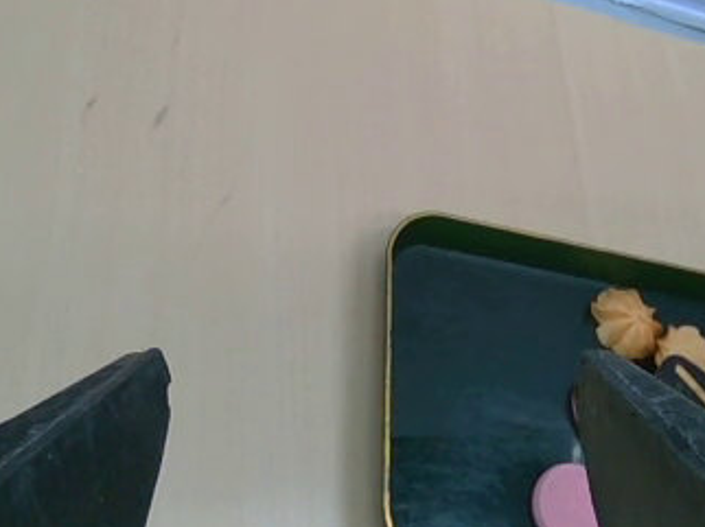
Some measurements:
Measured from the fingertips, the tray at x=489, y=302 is 31 cm away.
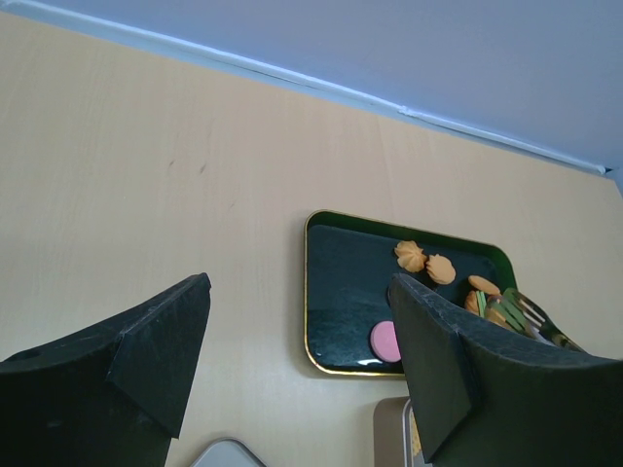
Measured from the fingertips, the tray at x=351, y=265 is 30 cm away.
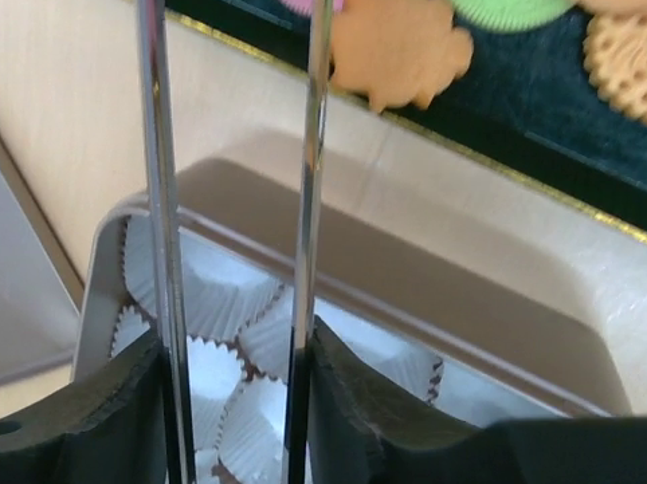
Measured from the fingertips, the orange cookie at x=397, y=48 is 9 cm away.
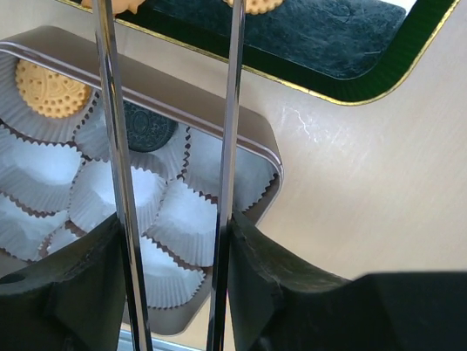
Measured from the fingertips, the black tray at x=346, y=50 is 15 cm away.
